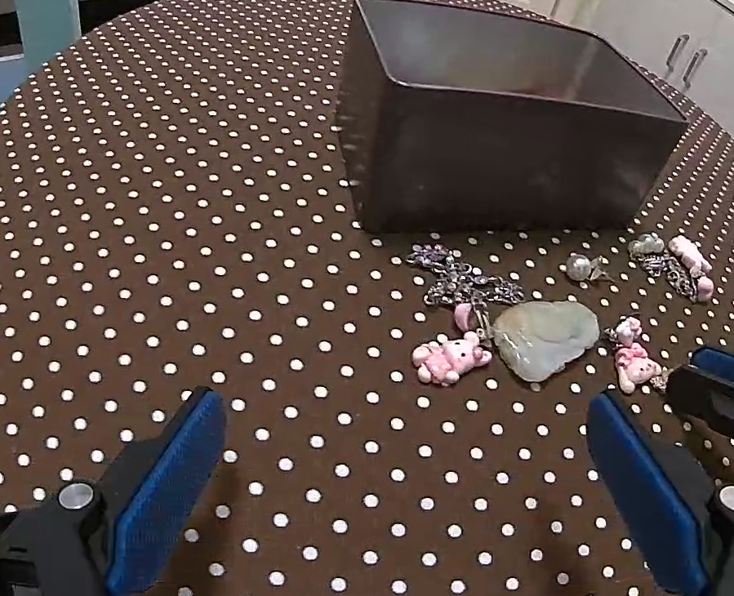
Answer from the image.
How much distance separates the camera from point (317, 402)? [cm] about 15.3 cm
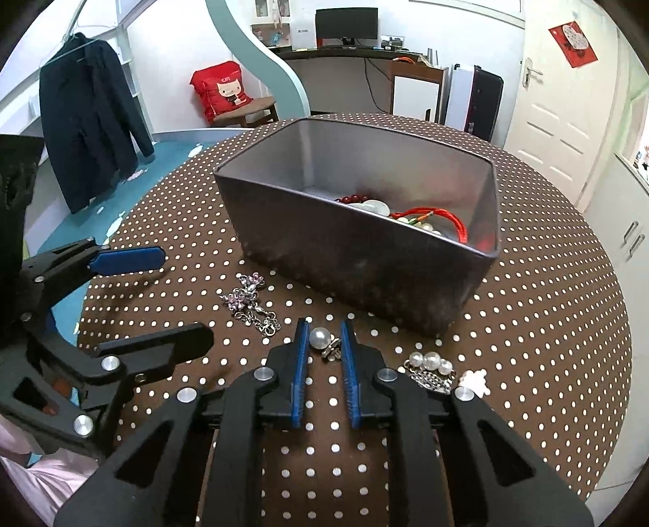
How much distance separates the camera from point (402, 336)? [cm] about 12.9 cm
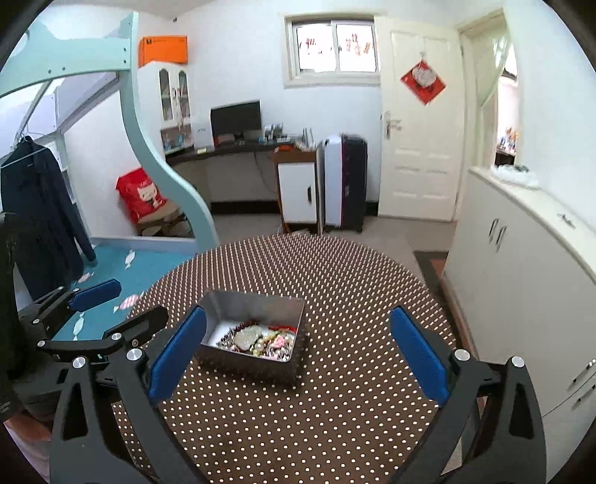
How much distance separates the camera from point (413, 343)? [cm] about 8.4 cm
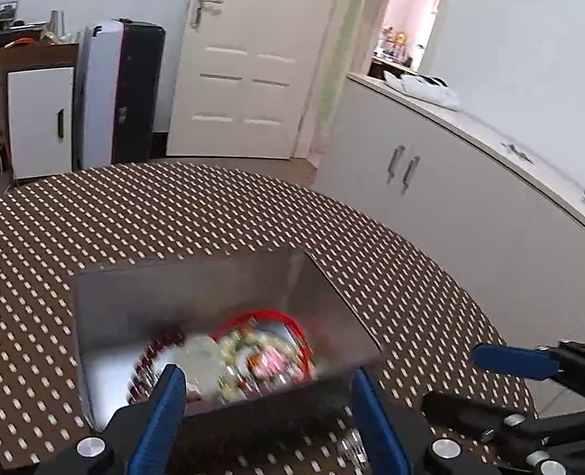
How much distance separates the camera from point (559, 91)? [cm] about 105.1 cm
